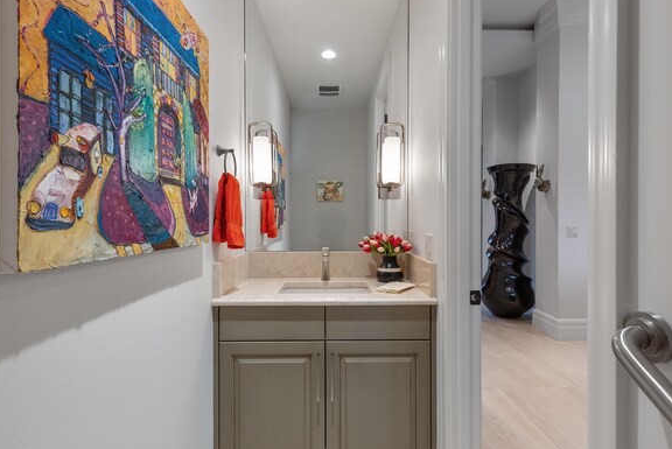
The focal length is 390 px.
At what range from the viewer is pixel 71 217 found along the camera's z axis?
75 centimetres

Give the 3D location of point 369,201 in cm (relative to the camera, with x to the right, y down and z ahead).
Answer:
(21, -15, 249)

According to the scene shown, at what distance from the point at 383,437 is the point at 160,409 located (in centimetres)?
103

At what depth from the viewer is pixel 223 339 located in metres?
1.78

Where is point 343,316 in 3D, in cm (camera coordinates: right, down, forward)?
(3, 42, 180)

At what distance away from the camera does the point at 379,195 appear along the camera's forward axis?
2.40 metres

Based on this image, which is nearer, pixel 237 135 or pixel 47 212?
pixel 47 212

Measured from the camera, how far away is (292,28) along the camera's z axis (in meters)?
2.51

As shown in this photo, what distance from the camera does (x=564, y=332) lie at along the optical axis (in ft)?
12.3

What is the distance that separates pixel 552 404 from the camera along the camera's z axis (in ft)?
8.32

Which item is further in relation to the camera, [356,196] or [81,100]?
[356,196]

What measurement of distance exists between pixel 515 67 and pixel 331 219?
3628mm

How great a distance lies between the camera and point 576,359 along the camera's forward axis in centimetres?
329

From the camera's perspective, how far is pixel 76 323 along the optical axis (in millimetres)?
821

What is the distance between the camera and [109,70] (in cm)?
88

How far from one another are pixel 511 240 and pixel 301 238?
9.55ft

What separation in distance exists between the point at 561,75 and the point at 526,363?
2.68m

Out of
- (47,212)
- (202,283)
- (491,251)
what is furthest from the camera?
(491,251)

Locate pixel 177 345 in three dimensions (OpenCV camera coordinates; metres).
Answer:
(-0.55, 0.42, 1.36)

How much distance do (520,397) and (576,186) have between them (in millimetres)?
2191

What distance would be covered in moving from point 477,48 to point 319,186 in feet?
4.05

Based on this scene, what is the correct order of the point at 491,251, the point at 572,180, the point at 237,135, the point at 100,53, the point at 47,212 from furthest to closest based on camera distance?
the point at 491,251, the point at 572,180, the point at 237,135, the point at 100,53, the point at 47,212

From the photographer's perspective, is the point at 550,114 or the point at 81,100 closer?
the point at 81,100
